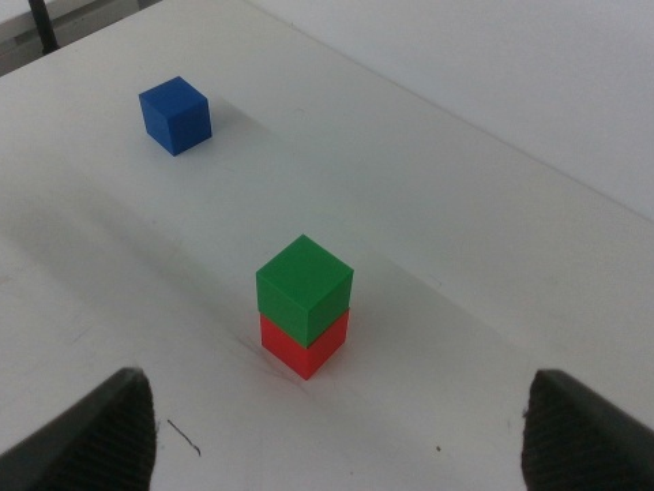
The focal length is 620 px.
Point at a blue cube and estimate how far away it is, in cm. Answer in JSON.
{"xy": [176, 111], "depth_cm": 61.3}
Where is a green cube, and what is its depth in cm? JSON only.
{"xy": [305, 278], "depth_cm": 43.5}
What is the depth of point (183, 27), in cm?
77.9
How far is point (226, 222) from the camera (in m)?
0.59
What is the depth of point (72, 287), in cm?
54.3
